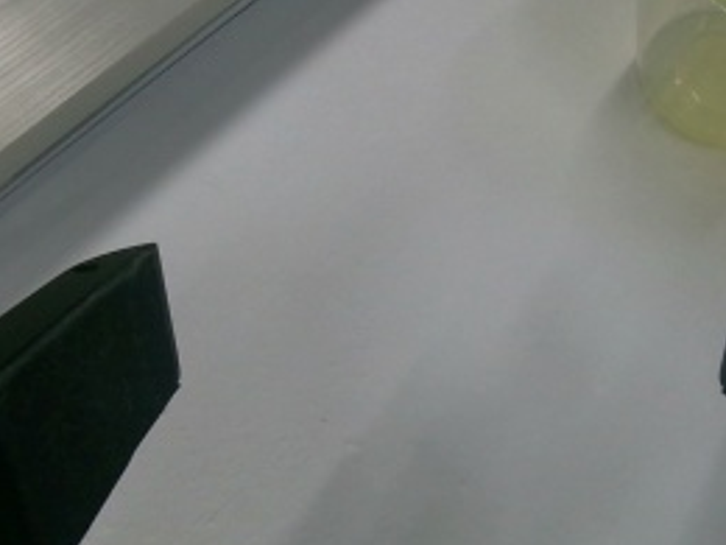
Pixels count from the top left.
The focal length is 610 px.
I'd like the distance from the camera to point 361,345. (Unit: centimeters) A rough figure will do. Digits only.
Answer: 16
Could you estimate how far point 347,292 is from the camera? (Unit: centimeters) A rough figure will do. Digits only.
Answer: 17
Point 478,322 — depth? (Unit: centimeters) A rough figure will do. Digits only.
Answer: 16
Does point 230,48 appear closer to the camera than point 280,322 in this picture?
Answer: No
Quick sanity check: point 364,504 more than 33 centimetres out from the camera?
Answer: No
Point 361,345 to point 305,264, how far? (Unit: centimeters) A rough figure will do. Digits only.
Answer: 3
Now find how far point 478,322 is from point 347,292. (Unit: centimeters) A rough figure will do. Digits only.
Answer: 4
